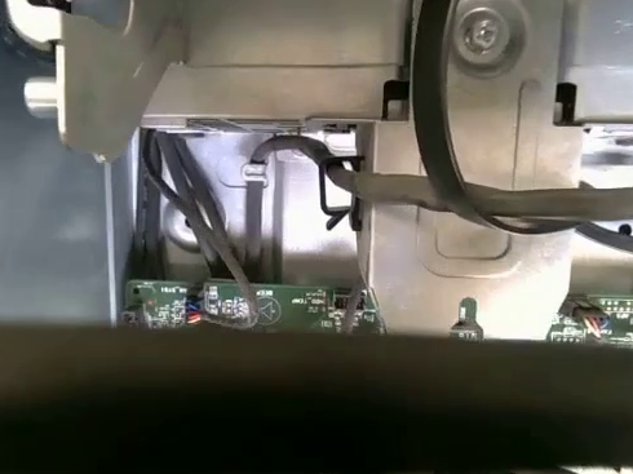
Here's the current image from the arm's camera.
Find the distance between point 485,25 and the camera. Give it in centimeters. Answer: Approximately 11.8 centimeters
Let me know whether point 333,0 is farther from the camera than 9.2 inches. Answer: No
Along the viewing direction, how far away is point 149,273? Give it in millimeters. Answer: Approximately 218 millimeters
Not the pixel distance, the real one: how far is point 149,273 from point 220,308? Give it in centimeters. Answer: Approximately 3.6 centimeters
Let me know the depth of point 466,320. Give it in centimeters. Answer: Approximately 12.8 centimeters
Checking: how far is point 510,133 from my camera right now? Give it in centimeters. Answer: Approximately 12.0 centimeters
